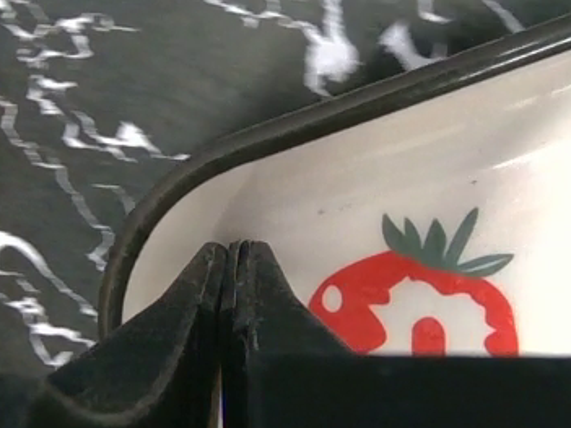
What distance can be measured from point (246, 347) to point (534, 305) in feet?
0.281

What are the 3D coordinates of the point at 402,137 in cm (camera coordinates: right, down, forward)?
(2.4, -1.6, 14.7)

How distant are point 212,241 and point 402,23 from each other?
59mm

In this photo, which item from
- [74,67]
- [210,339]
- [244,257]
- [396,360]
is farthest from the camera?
[74,67]

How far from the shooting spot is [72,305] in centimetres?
16.7

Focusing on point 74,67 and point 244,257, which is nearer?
point 244,257

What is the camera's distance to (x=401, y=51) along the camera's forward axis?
142 mm

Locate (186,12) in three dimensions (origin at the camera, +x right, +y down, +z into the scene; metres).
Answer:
(-0.021, -0.043, 0.148)

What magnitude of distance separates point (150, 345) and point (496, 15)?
9.5cm

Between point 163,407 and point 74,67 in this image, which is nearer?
point 163,407

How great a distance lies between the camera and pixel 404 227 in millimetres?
152

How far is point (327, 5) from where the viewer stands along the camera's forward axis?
0.142 metres

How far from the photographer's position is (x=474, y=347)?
156 mm

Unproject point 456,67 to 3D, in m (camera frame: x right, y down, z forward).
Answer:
(0.034, -0.029, 0.140)

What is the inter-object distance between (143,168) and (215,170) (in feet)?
0.057

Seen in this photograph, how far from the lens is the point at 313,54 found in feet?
0.476

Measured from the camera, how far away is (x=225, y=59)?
0.148 m

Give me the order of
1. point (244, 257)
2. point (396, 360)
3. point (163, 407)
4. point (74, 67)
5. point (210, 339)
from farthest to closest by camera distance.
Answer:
point (74, 67) → point (244, 257) → point (210, 339) → point (163, 407) → point (396, 360)

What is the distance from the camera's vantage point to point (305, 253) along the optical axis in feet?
0.510

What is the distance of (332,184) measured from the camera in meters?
0.151

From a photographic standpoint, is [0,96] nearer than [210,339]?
No

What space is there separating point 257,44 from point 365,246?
0.049 metres

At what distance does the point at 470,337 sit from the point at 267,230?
50 mm
